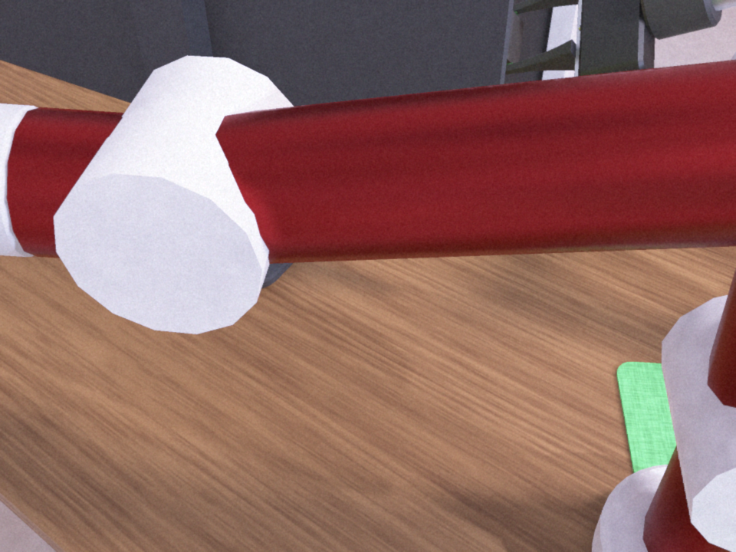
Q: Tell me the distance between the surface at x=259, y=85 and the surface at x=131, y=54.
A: It comes to 37.9 centimetres.
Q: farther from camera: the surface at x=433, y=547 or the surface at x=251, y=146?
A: I think the surface at x=433, y=547.
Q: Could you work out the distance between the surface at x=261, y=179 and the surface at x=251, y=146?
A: Roughly 1.5 centimetres in a straight line.
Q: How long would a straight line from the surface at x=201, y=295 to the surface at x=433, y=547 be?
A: It comes to 26.0 centimetres.
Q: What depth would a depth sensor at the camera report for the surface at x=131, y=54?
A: About 68.7 centimetres.
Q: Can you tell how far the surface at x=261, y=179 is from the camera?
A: The depth is 31.1 centimetres.
